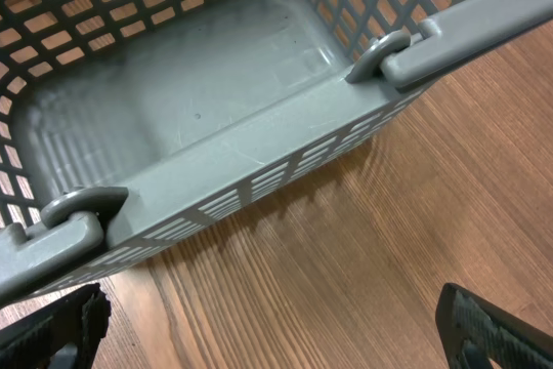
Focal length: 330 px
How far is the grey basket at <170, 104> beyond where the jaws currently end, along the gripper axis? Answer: 11.9 in.
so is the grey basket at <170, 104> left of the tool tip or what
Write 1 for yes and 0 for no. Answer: 1
